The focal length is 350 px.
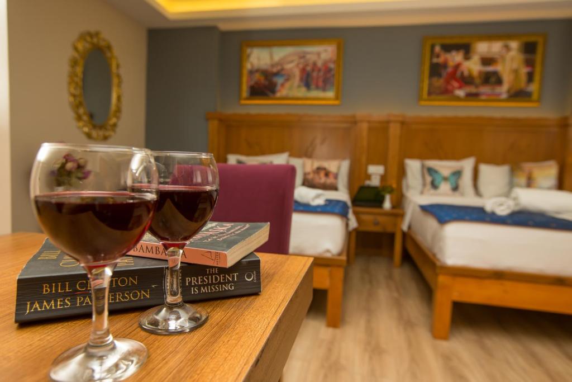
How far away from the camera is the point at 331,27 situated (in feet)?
13.7

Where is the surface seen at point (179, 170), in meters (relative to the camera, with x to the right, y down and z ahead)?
(-0.13, -0.03, 0.45)

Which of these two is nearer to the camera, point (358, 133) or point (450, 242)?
point (450, 242)

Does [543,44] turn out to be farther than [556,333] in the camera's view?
Yes

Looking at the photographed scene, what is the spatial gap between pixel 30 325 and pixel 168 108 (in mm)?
4299

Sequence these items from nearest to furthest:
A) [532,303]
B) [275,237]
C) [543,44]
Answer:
[275,237], [532,303], [543,44]

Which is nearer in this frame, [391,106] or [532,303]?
[532,303]

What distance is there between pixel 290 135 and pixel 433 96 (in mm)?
1676

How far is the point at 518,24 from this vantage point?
12.5ft

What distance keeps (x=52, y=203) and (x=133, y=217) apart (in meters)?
0.07

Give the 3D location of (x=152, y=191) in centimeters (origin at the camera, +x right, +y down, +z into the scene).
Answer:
(-14, 0, 36)

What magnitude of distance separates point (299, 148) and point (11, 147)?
108 inches

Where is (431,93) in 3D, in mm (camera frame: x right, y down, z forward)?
(1644, -1098, 4000)

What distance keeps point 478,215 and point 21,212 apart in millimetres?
3346

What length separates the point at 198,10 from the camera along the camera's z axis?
4035 millimetres

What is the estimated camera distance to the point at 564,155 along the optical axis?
3.72 m

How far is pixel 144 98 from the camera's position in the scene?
14.5 feet

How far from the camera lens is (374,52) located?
4094mm

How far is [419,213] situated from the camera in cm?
291

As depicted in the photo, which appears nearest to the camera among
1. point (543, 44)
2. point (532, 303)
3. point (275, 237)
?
point (275, 237)

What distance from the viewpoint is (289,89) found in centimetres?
428

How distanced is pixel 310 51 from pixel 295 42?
21 centimetres

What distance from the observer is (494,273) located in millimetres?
1946
